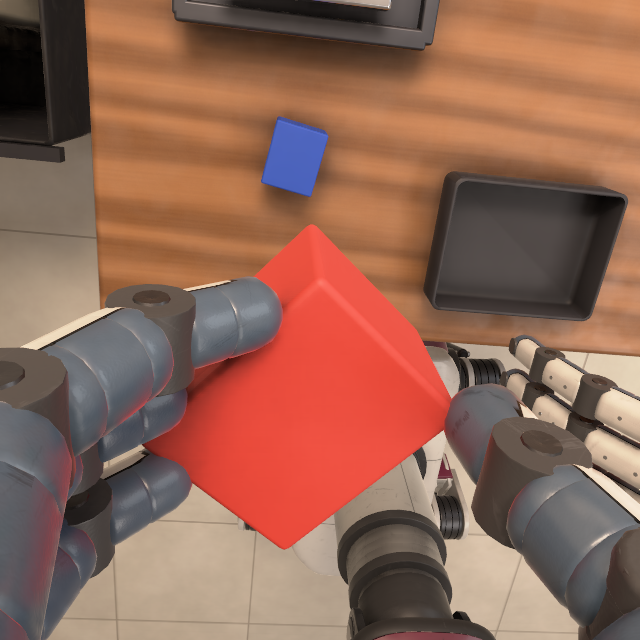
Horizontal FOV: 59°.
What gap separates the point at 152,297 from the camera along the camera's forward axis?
104 millimetres

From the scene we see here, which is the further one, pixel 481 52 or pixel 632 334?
pixel 632 334

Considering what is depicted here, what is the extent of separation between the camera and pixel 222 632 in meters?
1.983

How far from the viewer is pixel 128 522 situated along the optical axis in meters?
0.123

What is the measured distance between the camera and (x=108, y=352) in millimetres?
86

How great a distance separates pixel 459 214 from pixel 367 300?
49.2cm

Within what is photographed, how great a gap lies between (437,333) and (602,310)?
0.195 m

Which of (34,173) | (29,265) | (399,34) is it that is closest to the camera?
(399,34)

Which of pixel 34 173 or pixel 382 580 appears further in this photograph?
pixel 34 173

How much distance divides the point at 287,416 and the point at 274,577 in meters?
1.956

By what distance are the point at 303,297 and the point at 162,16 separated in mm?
504

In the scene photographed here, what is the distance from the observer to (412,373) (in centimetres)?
12.9

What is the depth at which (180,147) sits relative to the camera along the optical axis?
0.565m

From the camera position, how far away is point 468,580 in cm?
194.2

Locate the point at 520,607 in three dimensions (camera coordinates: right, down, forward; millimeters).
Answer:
(715, 1026, 2009)

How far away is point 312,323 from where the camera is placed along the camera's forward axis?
0.122m

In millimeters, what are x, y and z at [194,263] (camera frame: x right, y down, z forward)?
(-137, -62, 613)

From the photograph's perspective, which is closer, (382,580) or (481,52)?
(481,52)

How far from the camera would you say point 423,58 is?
0.543 m

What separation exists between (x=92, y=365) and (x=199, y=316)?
0.026 meters

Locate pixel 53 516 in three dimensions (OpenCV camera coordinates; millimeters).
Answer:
(-29, 21, 61)

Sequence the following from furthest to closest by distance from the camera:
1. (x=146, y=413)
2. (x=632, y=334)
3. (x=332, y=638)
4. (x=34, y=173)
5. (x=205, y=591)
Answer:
(x=332, y=638)
(x=205, y=591)
(x=34, y=173)
(x=632, y=334)
(x=146, y=413)
